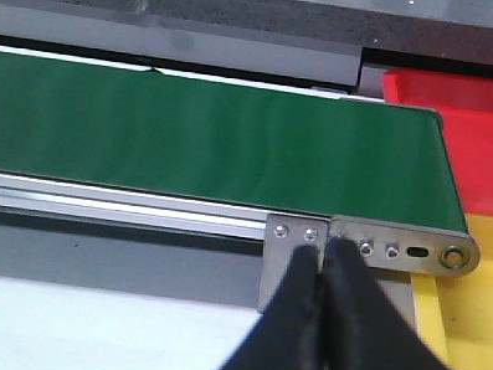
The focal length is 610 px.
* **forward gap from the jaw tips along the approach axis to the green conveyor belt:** 257 millimeters.
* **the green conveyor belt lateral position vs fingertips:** Left 198 millimeters.
